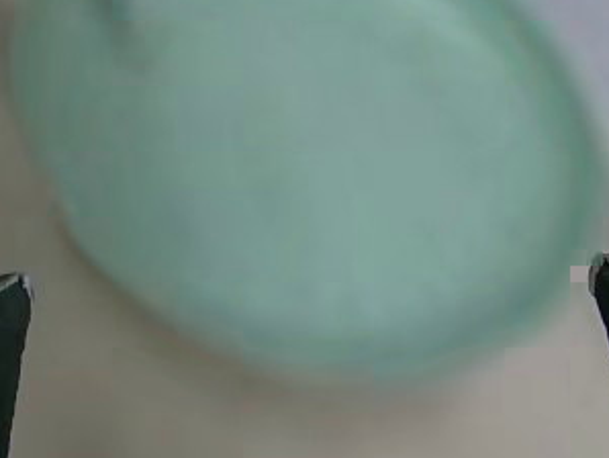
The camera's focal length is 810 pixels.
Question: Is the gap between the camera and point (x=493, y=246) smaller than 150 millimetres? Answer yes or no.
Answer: No.

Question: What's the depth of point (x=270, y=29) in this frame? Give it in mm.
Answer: 308

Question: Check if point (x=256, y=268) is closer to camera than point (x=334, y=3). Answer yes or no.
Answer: Yes.

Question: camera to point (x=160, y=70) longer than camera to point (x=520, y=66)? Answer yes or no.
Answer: No.

